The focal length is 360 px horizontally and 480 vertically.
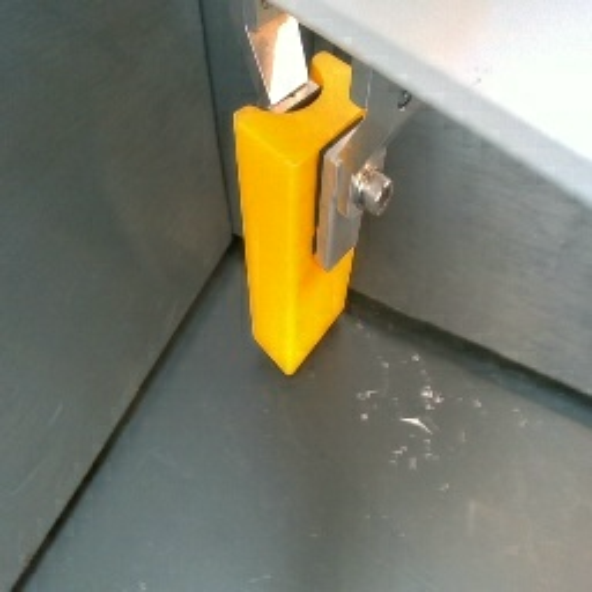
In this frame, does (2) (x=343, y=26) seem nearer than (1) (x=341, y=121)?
Yes

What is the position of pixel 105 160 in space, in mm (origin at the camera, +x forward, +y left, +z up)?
(185, 95, 53)

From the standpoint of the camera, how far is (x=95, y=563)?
0.154 metres

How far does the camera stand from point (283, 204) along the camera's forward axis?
12.6 centimetres

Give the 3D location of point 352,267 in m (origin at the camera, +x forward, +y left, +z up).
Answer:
(0.209, -0.037, 0.014)

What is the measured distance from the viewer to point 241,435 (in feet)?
0.592

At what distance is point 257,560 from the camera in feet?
0.505

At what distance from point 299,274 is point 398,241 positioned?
78 mm

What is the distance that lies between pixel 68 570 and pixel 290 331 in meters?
0.122

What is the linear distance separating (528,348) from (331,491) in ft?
0.370

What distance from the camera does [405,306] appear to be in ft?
0.656

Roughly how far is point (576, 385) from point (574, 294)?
0.033 m

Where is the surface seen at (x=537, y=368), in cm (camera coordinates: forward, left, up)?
(18.0, -12.5, -2.6)

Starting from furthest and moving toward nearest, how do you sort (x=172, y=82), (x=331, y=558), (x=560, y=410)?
(x=172, y=82), (x=560, y=410), (x=331, y=558)

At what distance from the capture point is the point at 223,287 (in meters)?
0.226

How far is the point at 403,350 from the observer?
7.95 inches

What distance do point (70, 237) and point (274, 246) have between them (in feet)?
0.337

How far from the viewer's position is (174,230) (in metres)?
0.207

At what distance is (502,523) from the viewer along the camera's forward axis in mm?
159

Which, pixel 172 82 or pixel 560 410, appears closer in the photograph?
pixel 560 410

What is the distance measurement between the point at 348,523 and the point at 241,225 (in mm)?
143

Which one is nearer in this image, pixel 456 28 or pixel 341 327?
pixel 456 28

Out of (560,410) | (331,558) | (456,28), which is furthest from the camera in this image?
(560,410)
